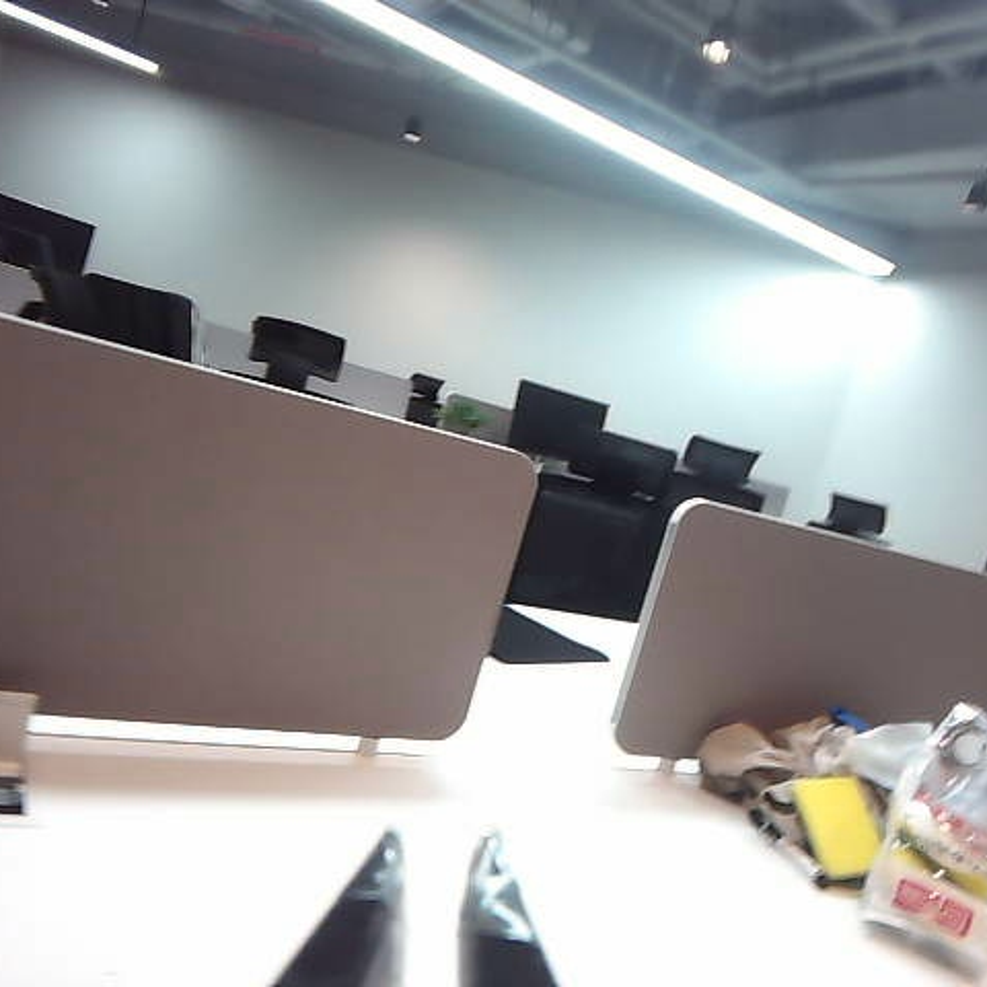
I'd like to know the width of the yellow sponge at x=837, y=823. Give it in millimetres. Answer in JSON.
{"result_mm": 75}
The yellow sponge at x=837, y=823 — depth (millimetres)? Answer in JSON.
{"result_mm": 1011}
